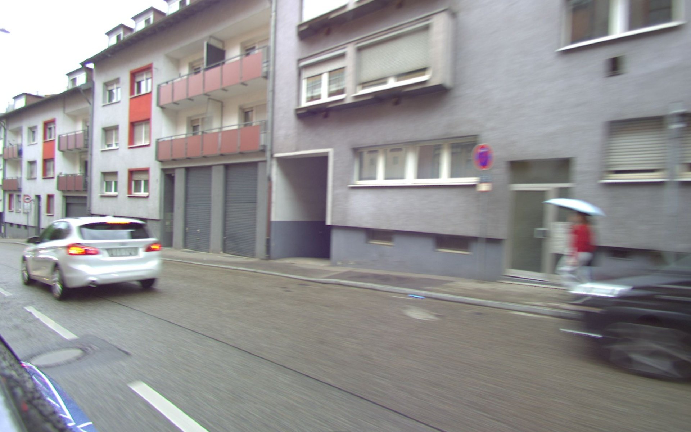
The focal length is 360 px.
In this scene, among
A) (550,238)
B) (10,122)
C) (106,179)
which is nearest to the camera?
(550,238)

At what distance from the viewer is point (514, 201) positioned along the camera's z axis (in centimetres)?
834

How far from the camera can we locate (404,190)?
1001 centimetres

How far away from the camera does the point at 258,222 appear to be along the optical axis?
14203 mm

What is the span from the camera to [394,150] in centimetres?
1098

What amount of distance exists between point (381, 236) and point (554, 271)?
4.60m

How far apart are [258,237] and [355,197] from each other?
4.99m

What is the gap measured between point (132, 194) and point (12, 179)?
22.5 m

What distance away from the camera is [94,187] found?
76.4 ft

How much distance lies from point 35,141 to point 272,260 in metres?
28.6

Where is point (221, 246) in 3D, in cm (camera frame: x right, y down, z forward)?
(-519, 137, 1576)

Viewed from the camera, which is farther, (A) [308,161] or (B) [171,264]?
(A) [308,161]

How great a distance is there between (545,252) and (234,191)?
469 inches

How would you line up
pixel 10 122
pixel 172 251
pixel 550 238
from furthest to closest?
pixel 10 122 > pixel 550 238 > pixel 172 251

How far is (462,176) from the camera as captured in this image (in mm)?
9232

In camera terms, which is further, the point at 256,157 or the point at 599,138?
the point at 256,157

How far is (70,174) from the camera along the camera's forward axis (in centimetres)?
2649

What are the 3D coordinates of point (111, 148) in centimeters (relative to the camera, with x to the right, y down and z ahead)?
(-1436, -403, 2257)

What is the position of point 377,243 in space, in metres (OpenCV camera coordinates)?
(1.13, 0.85, 10.79)

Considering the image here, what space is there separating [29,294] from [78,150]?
21351 mm

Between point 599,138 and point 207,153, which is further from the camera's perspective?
point 207,153

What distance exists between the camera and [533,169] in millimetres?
8085

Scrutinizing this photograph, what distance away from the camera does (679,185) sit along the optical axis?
6.18m
